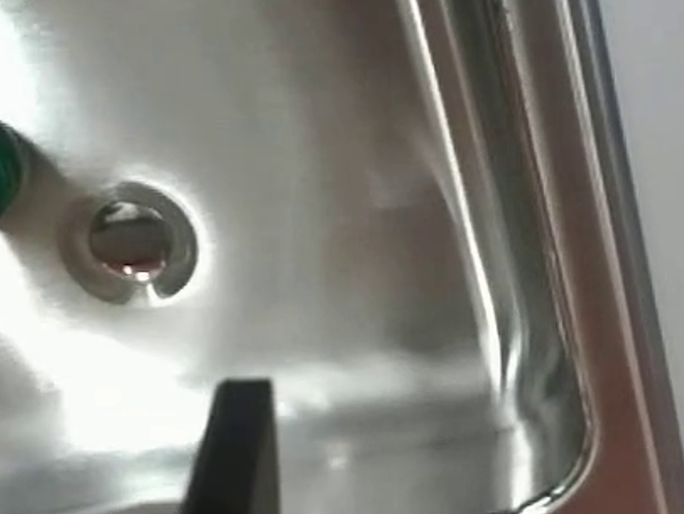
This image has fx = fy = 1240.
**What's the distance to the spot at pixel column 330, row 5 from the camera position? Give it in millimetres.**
546 mm, roughly.

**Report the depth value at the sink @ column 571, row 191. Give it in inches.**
18.1 in.

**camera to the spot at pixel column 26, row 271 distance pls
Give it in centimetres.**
I'd estimate 62.4 cm.

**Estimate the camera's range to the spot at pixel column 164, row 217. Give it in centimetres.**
Maybe 60.5 cm.

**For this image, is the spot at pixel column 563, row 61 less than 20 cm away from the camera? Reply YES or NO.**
NO.

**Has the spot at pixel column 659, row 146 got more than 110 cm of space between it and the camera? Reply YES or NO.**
NO.

